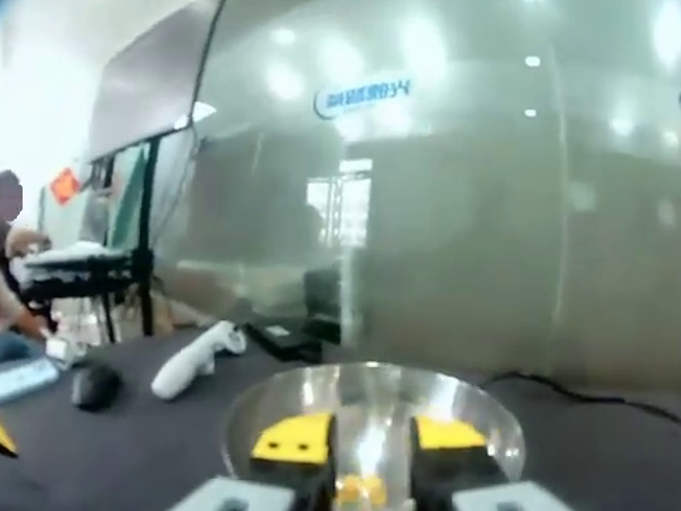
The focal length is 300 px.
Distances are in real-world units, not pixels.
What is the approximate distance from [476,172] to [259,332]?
0.51 metres

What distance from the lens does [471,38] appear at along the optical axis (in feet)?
1.44

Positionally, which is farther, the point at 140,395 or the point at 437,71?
the point at 437,71

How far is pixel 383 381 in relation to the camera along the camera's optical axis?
0.25 m

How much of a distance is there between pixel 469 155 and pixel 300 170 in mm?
380

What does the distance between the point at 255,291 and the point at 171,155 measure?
0.72 meters

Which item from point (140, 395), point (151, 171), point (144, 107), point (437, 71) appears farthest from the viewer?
point (151, 171)

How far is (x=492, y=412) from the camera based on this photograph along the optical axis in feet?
0.60

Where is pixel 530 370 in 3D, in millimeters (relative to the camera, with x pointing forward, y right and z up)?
(408, 326, -197)

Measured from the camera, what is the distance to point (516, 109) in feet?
1.34

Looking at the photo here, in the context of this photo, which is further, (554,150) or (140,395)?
(554,150)

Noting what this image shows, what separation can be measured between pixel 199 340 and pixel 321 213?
14.43 inches

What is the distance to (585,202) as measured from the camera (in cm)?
35.0

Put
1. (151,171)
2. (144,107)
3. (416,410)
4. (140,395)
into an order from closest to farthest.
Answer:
(416,410), (140,395), (144,107), (151,171)

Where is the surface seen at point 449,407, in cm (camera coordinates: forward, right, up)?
(21.7, 9.2, -13.0)

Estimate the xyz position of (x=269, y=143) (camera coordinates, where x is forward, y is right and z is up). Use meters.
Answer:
(0.729, -0.192, 0.296)

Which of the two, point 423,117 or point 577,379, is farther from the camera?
point 423,117

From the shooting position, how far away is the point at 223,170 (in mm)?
843

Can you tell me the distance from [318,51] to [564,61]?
0.58 m

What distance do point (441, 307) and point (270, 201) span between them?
0.48 meters

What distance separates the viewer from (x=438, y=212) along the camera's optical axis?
50.5cm

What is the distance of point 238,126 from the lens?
808mm

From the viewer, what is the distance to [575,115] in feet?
1.13
